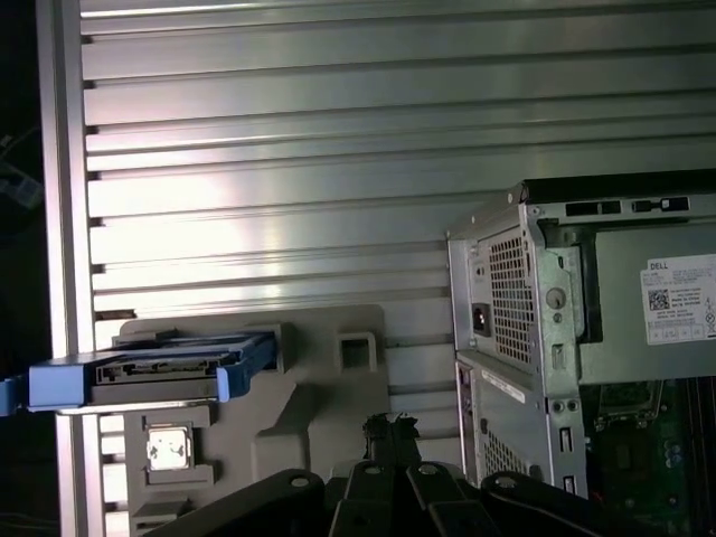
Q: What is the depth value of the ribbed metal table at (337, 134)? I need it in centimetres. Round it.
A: 38 cm.
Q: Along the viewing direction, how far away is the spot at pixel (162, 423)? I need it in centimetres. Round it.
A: 35 cm.
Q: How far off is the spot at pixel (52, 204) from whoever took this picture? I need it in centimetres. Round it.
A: 37 cm.
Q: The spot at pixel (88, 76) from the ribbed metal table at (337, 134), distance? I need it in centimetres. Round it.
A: 22 cm.
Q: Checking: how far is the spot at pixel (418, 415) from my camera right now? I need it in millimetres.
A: 370 mm.
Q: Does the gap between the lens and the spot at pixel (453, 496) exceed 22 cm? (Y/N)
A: N.
